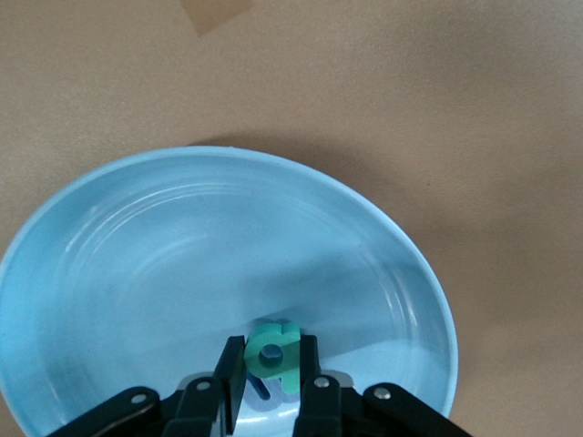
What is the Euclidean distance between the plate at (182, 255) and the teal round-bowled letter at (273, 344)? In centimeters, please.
Approximately 5.7 cm.
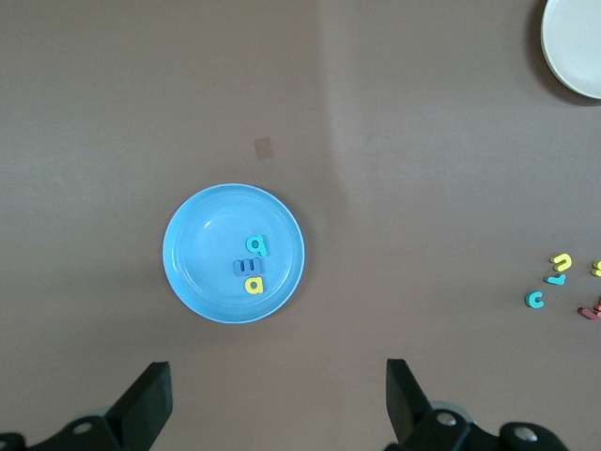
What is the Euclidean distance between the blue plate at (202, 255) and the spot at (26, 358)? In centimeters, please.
Approximately 31.2 cm.
